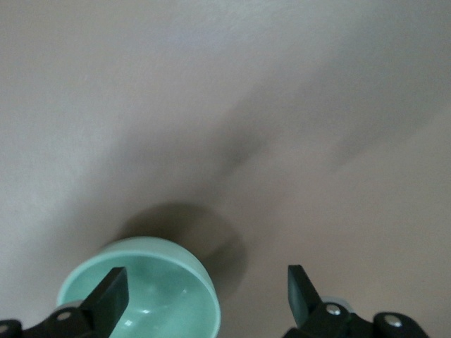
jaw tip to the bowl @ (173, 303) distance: 137 mm
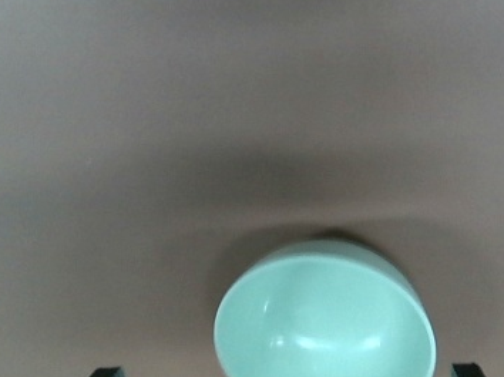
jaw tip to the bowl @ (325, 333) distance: 226 mm
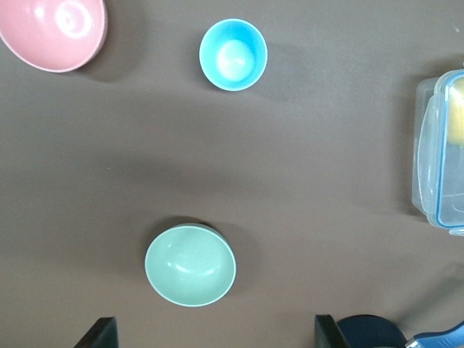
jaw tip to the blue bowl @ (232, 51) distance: 379 mm
